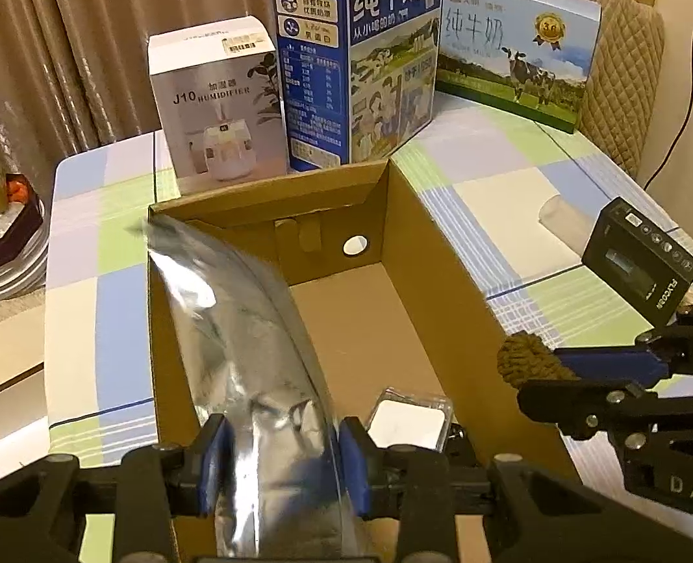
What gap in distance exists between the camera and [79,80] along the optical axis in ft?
4.17

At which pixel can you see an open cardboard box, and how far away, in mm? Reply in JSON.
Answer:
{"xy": [436, 287], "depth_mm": 379}

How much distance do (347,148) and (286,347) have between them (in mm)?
433

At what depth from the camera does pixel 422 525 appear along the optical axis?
71mm

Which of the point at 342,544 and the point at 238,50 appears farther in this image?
the point at 238,50

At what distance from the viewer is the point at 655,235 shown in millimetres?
437

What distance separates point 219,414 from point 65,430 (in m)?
0.34

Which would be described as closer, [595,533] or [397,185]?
[595,533]

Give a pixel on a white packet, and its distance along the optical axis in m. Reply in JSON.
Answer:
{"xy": [410, 424], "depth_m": 0.351}

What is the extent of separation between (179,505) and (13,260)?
108.5cm

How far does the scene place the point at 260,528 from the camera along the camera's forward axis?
0.364 ft

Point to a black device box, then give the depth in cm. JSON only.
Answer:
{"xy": [641, 268], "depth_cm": 44.5}

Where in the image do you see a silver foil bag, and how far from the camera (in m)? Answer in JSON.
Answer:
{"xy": [228, 313], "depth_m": 0.141}

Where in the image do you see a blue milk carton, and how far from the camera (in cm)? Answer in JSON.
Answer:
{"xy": [358, 54], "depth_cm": 46.4}

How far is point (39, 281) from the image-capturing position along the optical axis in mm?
953

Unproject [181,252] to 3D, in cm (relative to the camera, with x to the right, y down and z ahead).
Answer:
(-5.2, -0.9, 14.8)

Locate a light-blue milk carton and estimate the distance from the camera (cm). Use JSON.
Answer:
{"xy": [514, 47], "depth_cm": 64.8}

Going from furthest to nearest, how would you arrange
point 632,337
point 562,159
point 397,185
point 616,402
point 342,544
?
point 562,159, point 632,337, point 397,185, point 616,402, point 342,544

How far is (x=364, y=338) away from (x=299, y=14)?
1.084ft

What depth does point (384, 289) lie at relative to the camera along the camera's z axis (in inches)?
18.94

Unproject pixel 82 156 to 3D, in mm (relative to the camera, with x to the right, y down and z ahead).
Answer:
(-397, -198, 646)

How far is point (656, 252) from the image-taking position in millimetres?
422

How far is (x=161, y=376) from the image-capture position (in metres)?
0.28
